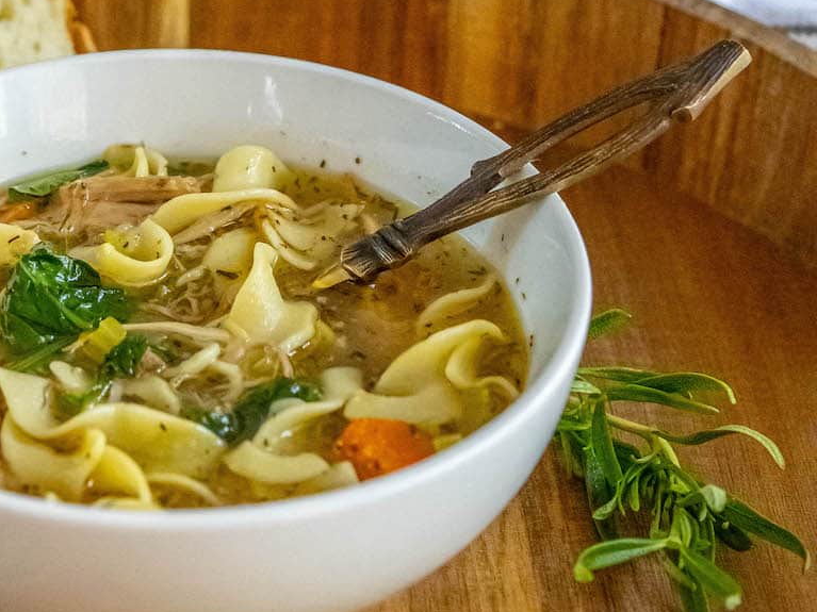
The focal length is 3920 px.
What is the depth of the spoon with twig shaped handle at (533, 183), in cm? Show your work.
Opposite edges: (317, 281), (749, 55)
True size ≈ 12.8 cm
Apparent size = √((749 - 317)² + (281 - 55)²) = 488 px
Distance = focal length × true size / apparent size = 3920 × 12.8 / 488 = 102.8 cm
